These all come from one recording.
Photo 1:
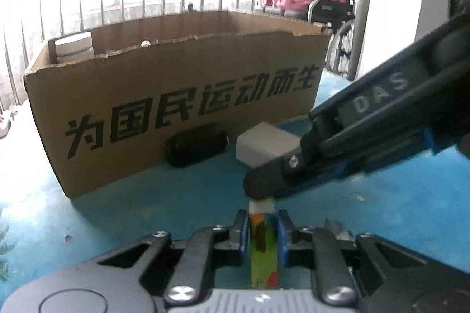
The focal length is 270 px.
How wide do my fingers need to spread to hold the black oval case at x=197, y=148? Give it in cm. 3.2cm
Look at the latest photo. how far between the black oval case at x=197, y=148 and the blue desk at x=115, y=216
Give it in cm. 9.5cm
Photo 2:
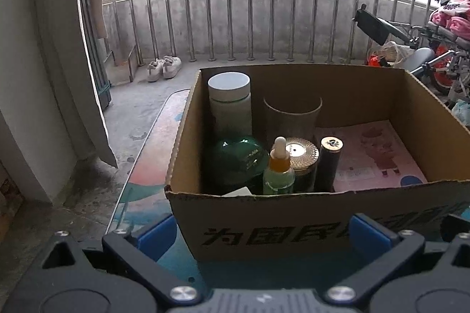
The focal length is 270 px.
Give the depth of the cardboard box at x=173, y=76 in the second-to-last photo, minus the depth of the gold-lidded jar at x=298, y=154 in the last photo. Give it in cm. -10.1cm
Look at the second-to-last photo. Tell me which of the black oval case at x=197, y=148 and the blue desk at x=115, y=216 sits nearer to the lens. the blue desk
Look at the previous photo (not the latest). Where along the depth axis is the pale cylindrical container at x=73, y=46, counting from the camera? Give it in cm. 25.1cm
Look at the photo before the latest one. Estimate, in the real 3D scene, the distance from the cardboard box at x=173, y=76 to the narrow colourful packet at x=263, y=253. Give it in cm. 14.9cm
